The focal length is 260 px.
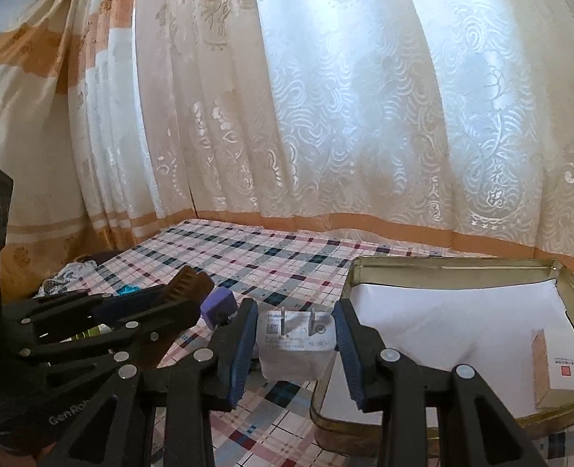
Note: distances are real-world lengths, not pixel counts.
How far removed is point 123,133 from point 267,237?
0.59 m

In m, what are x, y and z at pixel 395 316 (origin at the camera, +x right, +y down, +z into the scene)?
(0.111, 0.085, 0.240)

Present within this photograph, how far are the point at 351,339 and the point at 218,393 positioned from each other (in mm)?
51

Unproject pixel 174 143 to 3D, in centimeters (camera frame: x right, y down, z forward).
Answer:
(-28.4, -22.5, 58.1)

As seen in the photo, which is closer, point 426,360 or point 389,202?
point 426,360

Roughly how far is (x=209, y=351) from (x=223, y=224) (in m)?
0.54

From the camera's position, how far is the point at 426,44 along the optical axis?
0.775 feet

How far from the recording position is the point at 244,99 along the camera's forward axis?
42.0 cm

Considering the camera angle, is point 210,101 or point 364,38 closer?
point 364,38

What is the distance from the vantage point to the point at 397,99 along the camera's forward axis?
29.6 centimetres

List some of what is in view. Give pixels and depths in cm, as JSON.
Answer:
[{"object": "printed white charger", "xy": [294, 344], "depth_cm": 11.1}]

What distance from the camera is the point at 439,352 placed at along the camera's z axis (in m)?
0.18

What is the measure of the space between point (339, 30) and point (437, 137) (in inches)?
9.31

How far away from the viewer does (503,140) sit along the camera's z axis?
232mm

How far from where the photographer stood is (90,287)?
0.38 meters

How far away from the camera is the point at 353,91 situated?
14.22 inches

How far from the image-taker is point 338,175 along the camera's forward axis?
0.43 m

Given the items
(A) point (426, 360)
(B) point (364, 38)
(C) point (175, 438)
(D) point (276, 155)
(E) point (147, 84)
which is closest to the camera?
(C) point (175, 438)
